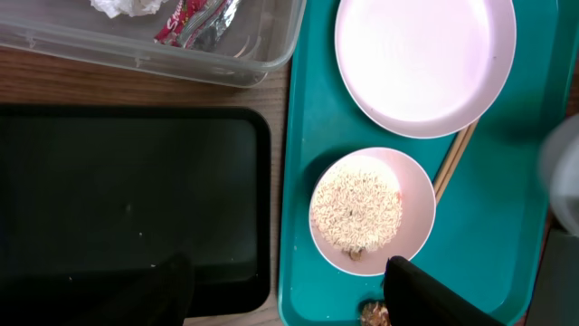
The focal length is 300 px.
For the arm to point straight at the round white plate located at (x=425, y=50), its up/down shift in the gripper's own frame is 0.045 metres up.
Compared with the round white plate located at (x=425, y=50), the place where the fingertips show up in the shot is lower.
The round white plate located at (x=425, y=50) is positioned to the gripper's right.
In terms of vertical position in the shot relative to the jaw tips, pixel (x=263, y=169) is further up.
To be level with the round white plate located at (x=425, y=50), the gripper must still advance 0.250 metres.
